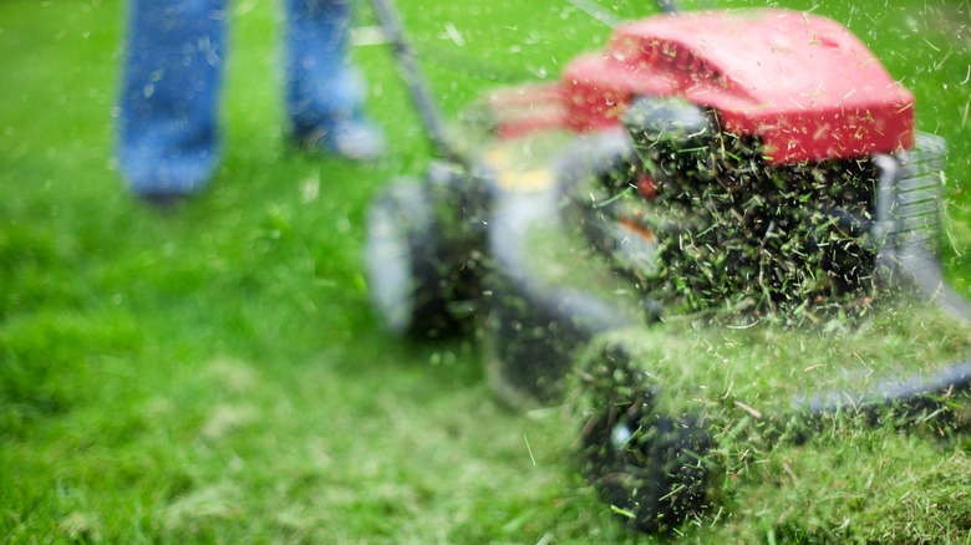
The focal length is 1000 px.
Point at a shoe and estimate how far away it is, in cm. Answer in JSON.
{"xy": [344, 138], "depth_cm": 201.6}
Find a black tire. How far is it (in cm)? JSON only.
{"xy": [639, 447], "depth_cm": 97.2}
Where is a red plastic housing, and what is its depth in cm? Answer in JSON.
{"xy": [751, 80], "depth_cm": 91.1}
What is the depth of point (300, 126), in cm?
205.6
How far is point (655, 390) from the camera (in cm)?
94.9
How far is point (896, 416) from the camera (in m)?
0.93
